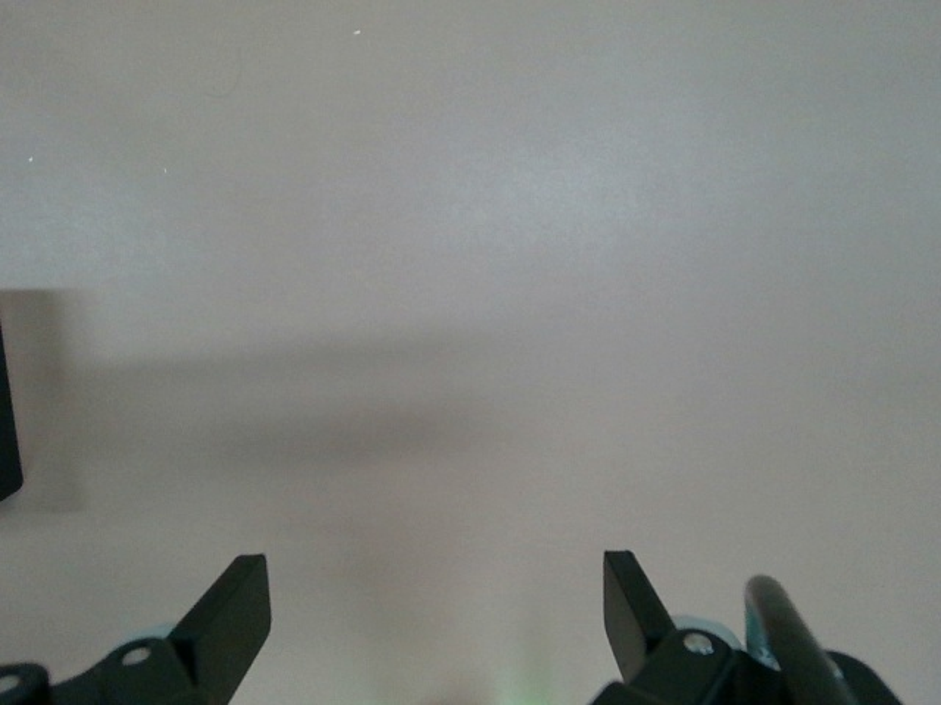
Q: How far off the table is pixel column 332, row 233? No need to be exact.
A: approx. 0 in
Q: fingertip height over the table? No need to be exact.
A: approx. 18 in
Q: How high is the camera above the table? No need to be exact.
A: approx. 24 in
